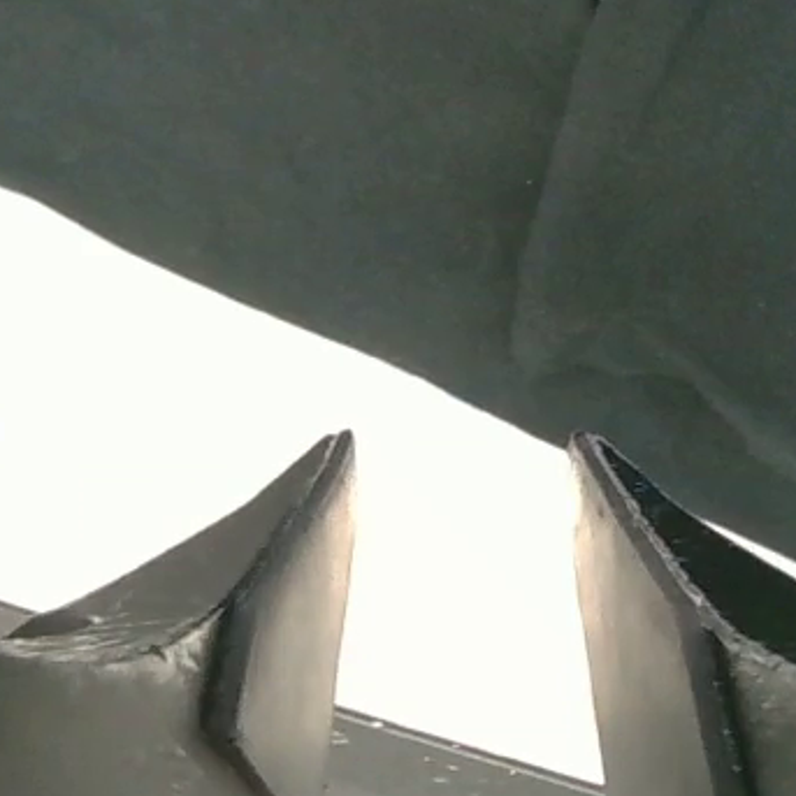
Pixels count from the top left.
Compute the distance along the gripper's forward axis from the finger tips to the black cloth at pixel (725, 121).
0.070 metres
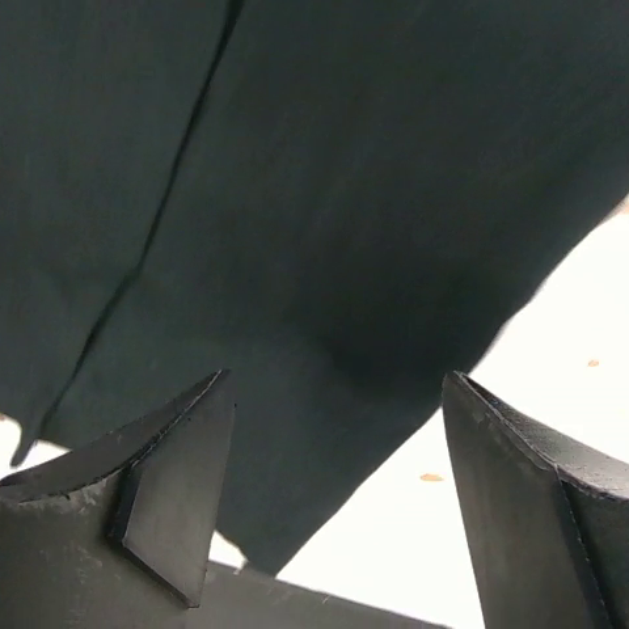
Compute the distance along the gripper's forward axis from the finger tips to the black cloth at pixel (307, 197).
0.047 metres
